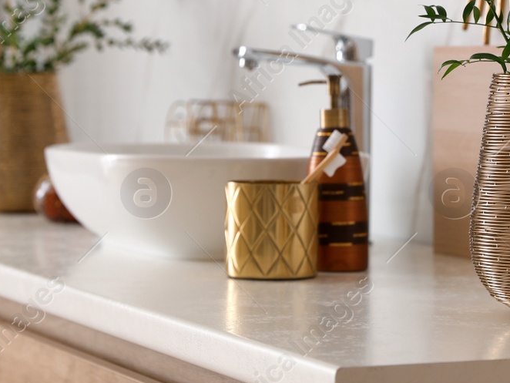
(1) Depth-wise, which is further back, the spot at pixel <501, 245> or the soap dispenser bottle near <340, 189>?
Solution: The soap dispenser bottle near <340, 189> lies farther out.
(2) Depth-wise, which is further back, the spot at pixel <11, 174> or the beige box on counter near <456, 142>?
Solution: The spot at pixel <11, 174> lies farther out.
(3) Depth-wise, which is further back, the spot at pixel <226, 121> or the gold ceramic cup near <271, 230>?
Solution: The spot at pixel <226, 121> lies farther out.
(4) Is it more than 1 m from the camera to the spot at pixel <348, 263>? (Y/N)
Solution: Y
